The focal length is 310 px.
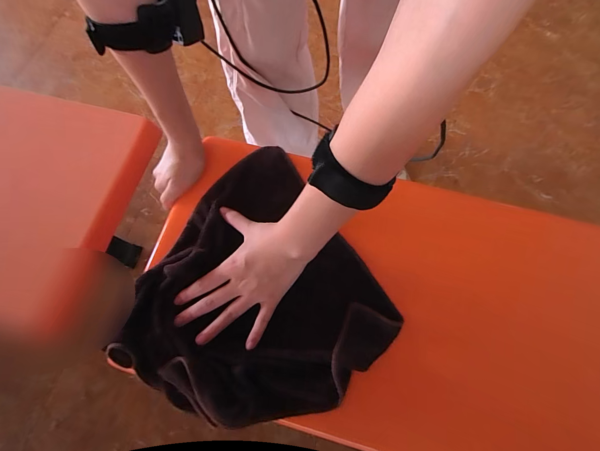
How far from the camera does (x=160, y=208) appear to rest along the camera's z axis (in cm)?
81.6

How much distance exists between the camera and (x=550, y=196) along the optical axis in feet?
2.550

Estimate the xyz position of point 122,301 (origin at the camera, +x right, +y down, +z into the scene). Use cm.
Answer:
(-42.0, 17.9, 72.8)

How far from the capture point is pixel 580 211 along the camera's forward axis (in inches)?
29.38

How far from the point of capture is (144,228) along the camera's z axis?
2.568ft

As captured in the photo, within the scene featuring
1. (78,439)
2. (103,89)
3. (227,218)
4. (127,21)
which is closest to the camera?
(127,21)

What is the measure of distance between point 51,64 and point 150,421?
3.579 feet

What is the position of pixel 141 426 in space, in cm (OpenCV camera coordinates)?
(-33.6, 42.6, 65.5)

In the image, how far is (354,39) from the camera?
0.539 meters

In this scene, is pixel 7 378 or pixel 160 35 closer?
pixel 160 35

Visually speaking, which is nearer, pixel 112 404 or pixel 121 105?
pixel 112 404

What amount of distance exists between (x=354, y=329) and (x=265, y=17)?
0.429 meters

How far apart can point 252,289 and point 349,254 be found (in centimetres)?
11.3

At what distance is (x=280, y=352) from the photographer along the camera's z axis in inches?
12.16

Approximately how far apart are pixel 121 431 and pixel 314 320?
0.614m

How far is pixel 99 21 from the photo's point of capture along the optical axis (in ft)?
0.769

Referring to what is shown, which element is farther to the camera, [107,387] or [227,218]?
[107,387]

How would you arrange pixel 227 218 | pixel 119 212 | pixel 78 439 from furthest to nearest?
pixel 78 439 → pixel 119 212 → pixel 227 218

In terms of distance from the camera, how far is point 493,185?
2.638 ft

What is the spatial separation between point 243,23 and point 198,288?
368mm

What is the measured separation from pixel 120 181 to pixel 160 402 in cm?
51.5

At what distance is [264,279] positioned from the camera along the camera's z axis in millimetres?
308

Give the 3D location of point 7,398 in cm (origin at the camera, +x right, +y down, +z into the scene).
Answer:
(-63.5, 37.6, 66.9)
